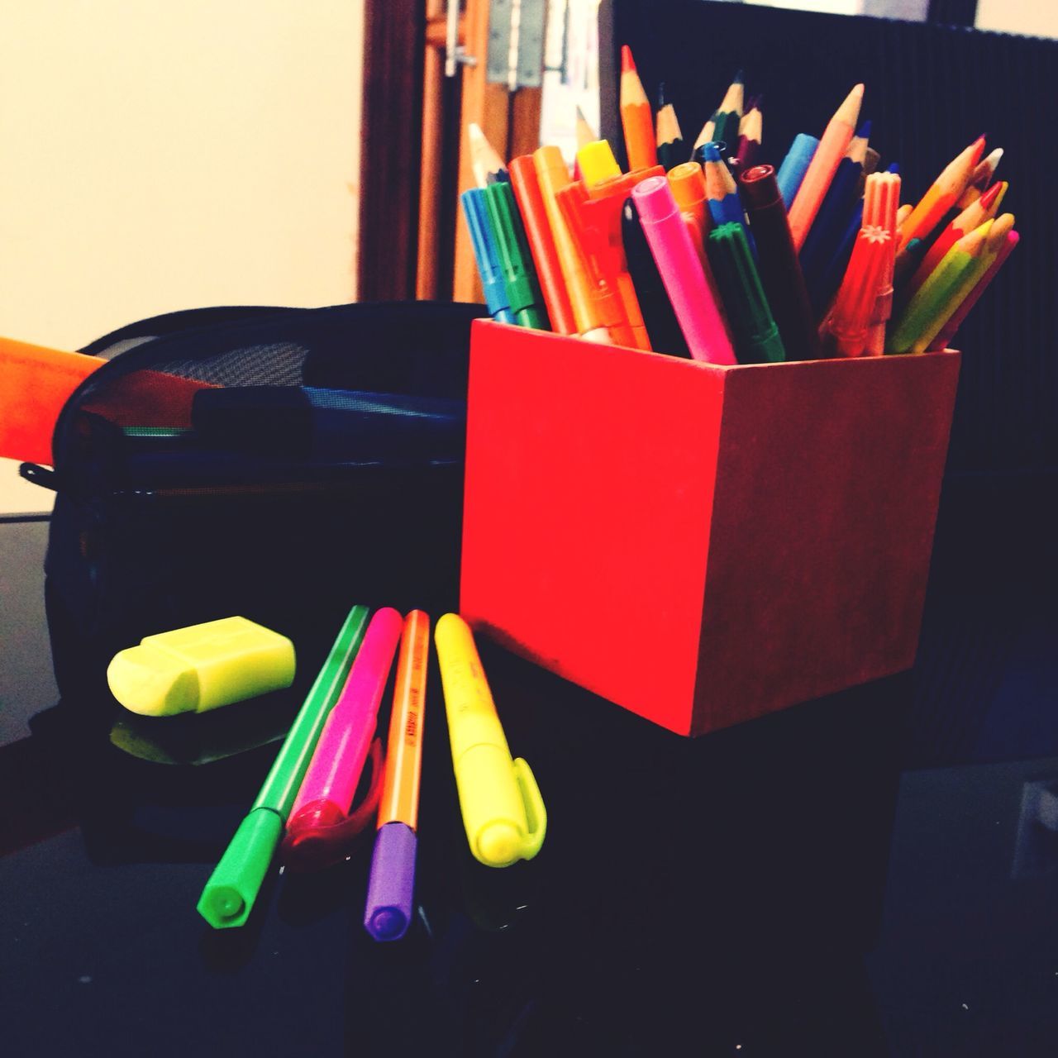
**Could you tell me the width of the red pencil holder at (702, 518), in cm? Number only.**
10.1

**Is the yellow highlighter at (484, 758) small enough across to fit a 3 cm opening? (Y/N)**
Y

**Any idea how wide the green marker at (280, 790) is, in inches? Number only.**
0.3

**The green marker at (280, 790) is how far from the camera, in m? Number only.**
0.358

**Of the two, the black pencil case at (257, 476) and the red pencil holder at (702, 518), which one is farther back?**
black pencil case

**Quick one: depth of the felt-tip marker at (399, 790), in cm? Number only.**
35.7

